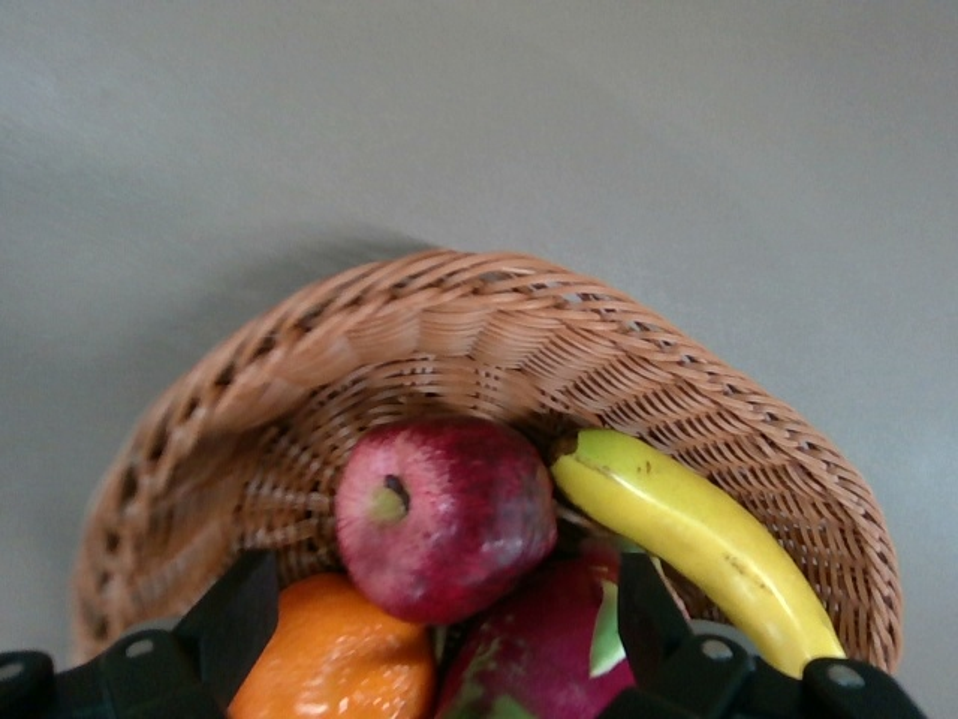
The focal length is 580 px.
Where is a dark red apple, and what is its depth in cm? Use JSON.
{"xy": [440, 517], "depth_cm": 17.8}
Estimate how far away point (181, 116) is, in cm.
20.8
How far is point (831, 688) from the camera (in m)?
0.094
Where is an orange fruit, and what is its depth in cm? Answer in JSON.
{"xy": [336, 659], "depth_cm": 18.7}
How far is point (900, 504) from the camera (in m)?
0.338
